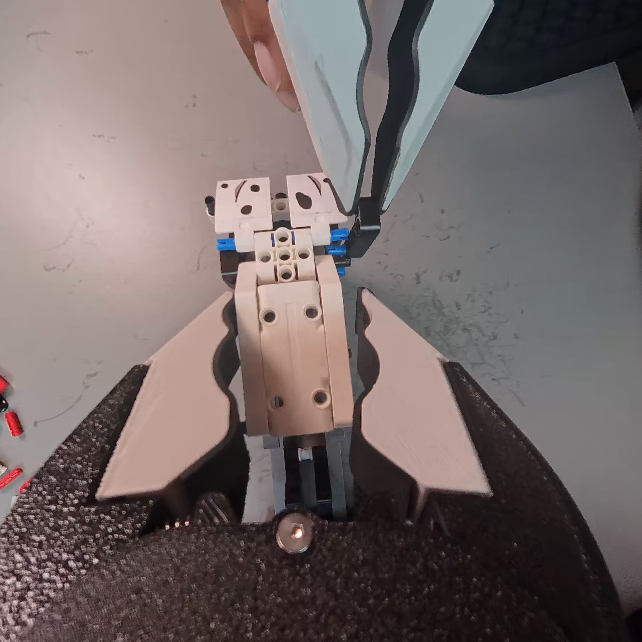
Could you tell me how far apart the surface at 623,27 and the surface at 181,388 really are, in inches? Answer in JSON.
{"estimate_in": 14.6}
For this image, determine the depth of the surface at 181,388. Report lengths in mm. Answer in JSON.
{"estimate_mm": 82}
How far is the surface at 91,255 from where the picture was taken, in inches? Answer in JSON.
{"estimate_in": 8.3}
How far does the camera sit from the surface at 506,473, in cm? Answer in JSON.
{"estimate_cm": 6.6}
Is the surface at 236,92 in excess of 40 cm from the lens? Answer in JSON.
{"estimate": false}
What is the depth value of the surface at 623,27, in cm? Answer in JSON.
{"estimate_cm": 24.0}
